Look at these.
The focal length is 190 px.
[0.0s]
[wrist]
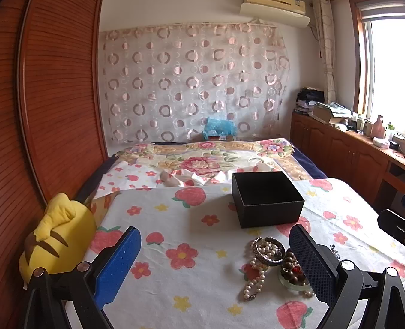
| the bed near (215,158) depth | 4.4 ft |
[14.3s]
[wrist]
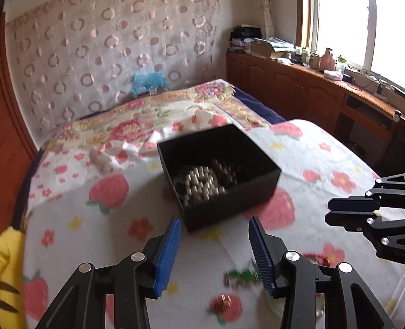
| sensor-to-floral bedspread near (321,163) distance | 1.0 ft |
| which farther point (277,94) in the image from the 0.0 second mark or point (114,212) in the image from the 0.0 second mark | point (277,94) in the image from the 0.0 second mark |
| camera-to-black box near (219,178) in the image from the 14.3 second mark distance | 0.8 ft |
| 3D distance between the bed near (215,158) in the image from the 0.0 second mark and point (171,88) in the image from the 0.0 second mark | 3.8 ft |
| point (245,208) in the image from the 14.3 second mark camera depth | 0.7 ft |
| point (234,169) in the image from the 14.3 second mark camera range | 0.9 ft |
